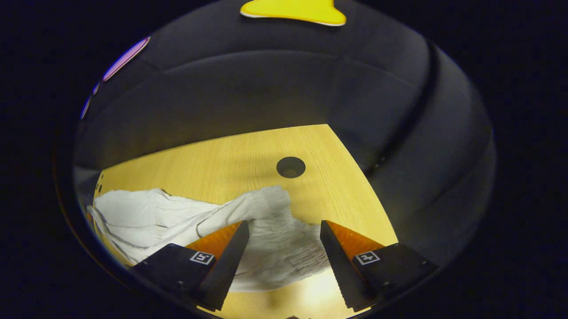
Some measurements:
depth reading for the trousers near <266, 243> = 16.1 centimetres
distance from camera to the table near <290, 166> = 28.4 centimetres
pixel <326, 209> camera range = 21.4 centimetres
pixel <278, 162> vs pixel <335, 115> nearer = pixel <278, 162>
pixel <352, 189> distance from lens = 24.6 centimetres
pixel <297, 57> depth (from camera) = 19.7 centimetres
depth of pixel <241, 59> = 17.7 centimetres
